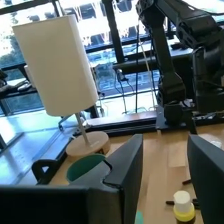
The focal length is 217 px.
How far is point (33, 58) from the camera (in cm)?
53.6
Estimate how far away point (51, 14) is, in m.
3.168
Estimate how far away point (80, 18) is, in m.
3.230
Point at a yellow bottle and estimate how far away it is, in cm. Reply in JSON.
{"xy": [183, 207], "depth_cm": 33.6}
